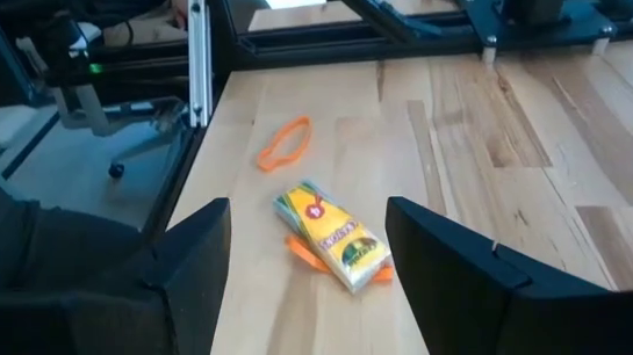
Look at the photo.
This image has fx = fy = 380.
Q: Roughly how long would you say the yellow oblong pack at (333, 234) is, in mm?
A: Looks like 96 mm.
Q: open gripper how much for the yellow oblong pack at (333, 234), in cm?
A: Probably around 3.8 cm.
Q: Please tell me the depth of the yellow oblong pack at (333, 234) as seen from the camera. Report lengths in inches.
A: Estimated at 10.6 in.
